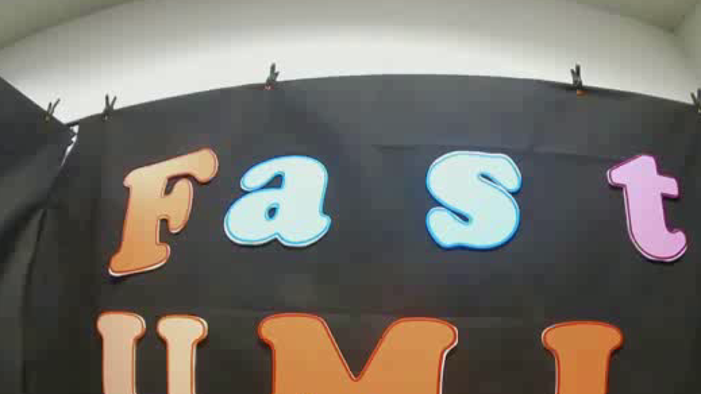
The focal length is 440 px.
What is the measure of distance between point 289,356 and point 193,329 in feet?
0.67

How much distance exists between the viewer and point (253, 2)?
1.91 m

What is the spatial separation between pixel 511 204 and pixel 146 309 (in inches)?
29.61

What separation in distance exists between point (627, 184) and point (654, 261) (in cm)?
19.8

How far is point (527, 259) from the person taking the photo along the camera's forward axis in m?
0.73

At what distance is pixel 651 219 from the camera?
749 millimetres

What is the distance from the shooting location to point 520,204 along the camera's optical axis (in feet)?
2.62

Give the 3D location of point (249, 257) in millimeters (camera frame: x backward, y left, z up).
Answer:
(-821, 193, -121)

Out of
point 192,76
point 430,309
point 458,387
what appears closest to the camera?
point 458,387

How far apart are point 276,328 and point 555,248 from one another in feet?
1.73

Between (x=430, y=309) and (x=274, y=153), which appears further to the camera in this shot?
(x=274, y=153)

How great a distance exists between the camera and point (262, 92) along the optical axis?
3.521 ft

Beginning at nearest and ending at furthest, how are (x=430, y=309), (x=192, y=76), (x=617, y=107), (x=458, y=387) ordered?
1. (x=458, y=387)
2. (x=430, y=309)
3. (x=617, y=107)
4. (x=192, y=76)

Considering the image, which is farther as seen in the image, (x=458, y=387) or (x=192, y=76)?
(x=192, y=76)

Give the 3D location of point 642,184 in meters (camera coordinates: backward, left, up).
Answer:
(-0.795, -0.600, 0.069)

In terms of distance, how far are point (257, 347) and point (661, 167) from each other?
0.94m

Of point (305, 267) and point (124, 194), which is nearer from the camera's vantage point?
point (305, 267)

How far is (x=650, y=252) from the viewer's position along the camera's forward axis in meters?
0.71

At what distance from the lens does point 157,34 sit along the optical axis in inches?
72.45

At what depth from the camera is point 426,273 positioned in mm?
746

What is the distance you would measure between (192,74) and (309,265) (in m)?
1.24

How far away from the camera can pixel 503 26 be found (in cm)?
176.4

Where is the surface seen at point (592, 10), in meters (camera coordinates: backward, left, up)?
(-1.902, -1.142, 1.242)
